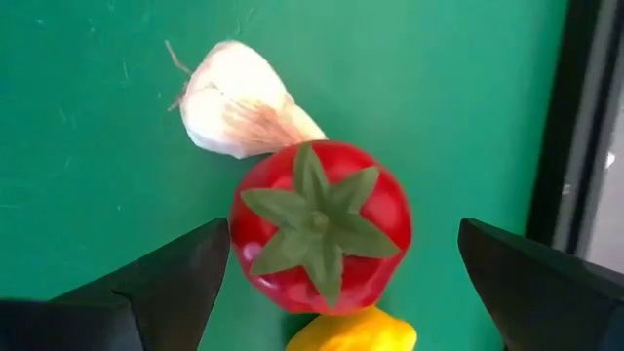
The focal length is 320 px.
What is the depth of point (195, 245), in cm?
8.7
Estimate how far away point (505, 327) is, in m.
0.086
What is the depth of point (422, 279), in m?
0.170
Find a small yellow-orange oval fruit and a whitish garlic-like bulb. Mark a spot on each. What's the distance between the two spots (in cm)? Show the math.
Small yellow-orange oval fruit: at (353, 334), depth ~ 13.5 cm
Whitish garlic-like bulb: at (239, 111), depth ~ 11.4 cm
Difference across the image ~ 10.1 cm
Depth difference = 13.5 - 11.4 = 2.1 cm
Distance = sqrt(difference across the image**2 + depth difference**2) = sqrt(10.1**2 + 2.1**2) = 10.3 cm
